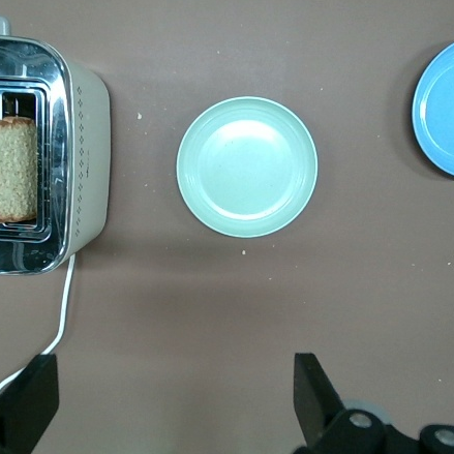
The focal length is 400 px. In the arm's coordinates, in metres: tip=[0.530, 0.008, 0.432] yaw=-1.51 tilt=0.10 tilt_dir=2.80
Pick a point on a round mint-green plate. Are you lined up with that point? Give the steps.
Round mint-green plate: pixel (246, 158)
Going straight down, the gripper lands at: (207, 200)
Error right in the picture ≈ 0.059 m
Error up in the picture ≈ 0.059 m
Picture right, in the arm's axes = (cos(yaw), sin(yaw)) = (cos(-1.51), sin(-1.51)) = (0.061, -0.998)
Picture up, in the arm's axes = (-sin(yaw), cos(yaw)) = (0.998, 0.061)
Move = error right * picture right + error up * picture up = 0.059 * (0.061, -0.998) + 0.059 * (0.998, 0.061) = (0.062, -0.055) m
New position = tip + move = (0.530, 0.008) + (0.062, -0.055) = (0.592, -0.047) m
Distance to move = sqrt(0.062^2 + (-0.055)^2) = 0.083 m
Lined up (within 0.02 m)? 0.083 >= 0.02, so no
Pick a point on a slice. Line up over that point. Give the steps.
Slice: pixel (3, 180)
Going straight down, the gripper lands at: (207, 200)
Error right in the picture ≈ -0.193 m
Error up in the picture ≈ 0.054 m
Picture right, in the arm's axes = (cos(yaw), sin(yaw)) = (cos(-1.51), sin(-1.51)) = (0.061, -0.998)
Picture up, in the arm's axes = (-sin(yaw), cos(yaw)) = (0.998, 0.061)
Move = error right * picture right + error up * picture up = -0.193 * (0.061, -0.998) + 0.054 * (0.998, 0.061) = (0.042, 0.196) m
New position = tip + move = (0.530, 0.008) + (0.042, 0.196) = (0.572, 0.204) m
Distance to move = sqrt(0.042^2 + 0.196^2) = 0.200 m
Lined up before the move (within 0.02 m)? 0.200 >= 0.02, so no
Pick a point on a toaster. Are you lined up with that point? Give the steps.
Toaster: pixel (5, 73)
Going straight down, the gripper lands at: (207, 200)
Error right in the picture ≈ -0.194 m
Error up in the picture ≈ 0.158 m
Picture right, in the arm's axes = (cos(yaw), sin(yaw)) = (cos(-1.51), sin(-1.51)) = (0.061, -0.998)
Picture up, in the arm's axes = (-sin(yaw), cos(yaw)) = (0.998, 0.061)
Move = error right * picture right + error up * picture up = -0.194 * (0.061, -0.998) + 0.158 * (0.998, 0.061) = (0.146, 0.203) m
New position = tip + move = (0.530, 0.008) + (0.146, 0.203) = (0.676, 0.211) m
Distance to move = sqrt(0.146^2 + 0.203^2) = 0.250 m
Lined up (within 0.02 m)? 0.250 >= 0.02, so no
